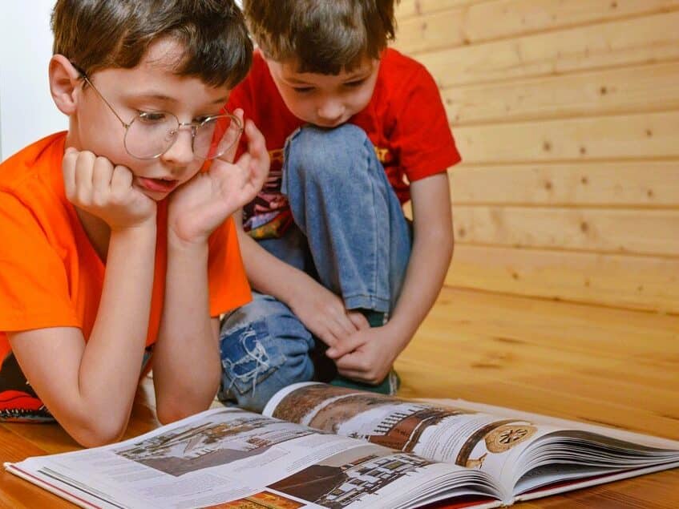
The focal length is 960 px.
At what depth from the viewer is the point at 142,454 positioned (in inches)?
40.8

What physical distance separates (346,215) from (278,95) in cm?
24

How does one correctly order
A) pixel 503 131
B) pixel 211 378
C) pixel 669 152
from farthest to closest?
1. pixel 503 131
2. pixel 669 152
3. pixel 211 378

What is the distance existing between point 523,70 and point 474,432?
1905mm

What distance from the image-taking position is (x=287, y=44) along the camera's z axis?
50.7 inches

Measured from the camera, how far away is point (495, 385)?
161 centimetres

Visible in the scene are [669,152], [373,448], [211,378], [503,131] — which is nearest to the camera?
[373,448]

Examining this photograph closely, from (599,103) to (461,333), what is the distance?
0.83 m

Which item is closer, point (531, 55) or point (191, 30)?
point (191, 30)

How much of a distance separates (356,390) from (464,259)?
180 cm

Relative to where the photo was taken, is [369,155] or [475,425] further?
[369,155]

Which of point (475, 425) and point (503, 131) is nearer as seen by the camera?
point (475, 425)

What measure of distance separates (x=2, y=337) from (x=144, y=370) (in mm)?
218

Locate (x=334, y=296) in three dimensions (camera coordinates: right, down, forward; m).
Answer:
(-0.01, 0.06, 1.48)

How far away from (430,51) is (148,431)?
2.12 meters

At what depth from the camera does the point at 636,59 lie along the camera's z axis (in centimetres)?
248

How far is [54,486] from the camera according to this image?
969mm

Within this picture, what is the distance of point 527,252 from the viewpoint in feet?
9.28

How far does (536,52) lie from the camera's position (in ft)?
8.96

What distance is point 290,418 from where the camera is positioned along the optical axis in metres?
1.23

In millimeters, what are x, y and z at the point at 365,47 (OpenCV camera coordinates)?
(35, -277, 1293)

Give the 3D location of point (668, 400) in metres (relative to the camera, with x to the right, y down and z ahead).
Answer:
(0.51, 0.23, 1.52)

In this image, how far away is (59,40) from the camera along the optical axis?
3.67 feet
